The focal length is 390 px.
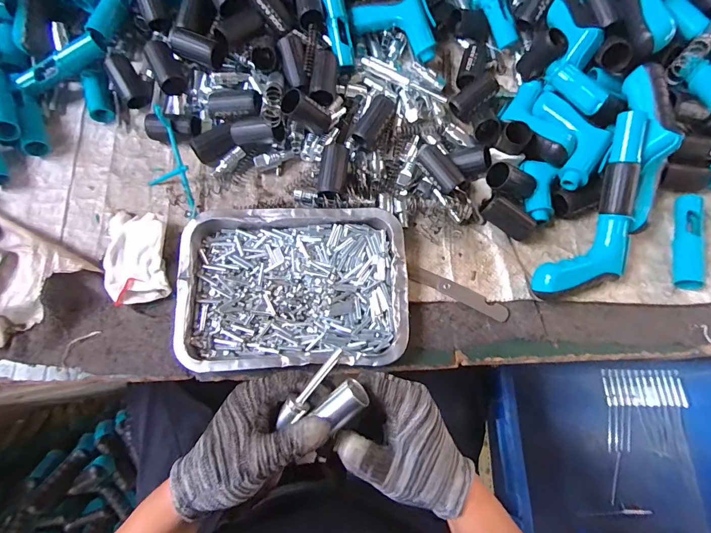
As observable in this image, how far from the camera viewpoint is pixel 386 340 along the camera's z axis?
43.9 centimetres

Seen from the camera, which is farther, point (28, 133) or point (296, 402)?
point (28, 133)

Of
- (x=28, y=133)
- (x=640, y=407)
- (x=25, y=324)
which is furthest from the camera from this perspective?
(x=640, y=407)

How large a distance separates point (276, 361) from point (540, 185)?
1.275 ft

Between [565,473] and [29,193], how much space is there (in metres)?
0.923

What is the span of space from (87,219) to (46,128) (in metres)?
0.150

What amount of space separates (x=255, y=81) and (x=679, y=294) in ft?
1.987

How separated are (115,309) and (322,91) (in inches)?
14.54

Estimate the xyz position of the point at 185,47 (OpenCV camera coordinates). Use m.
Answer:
(-0.226, -0.292, 0.516)

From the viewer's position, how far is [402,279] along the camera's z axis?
0.453 meters

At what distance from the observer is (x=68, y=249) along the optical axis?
482 mm

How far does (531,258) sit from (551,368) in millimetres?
299

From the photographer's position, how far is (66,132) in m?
0.534

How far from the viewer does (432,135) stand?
525 mm

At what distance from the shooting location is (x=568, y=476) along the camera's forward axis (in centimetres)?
66.7

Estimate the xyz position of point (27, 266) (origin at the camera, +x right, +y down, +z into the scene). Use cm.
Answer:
(-36.3, 0.0, 42.9)

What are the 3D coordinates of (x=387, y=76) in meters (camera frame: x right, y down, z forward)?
(0.046, -0.270, 0.553)

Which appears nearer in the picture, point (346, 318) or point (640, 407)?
point (346, 318)

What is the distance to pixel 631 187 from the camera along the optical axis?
454mm

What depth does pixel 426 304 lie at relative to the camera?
1.529 feet

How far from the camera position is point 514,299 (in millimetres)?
468

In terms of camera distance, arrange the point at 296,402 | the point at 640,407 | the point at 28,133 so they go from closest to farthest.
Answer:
the point at 296,402
the point at 28,133
the point at 640,407

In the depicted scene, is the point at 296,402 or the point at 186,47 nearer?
the point at 296,402
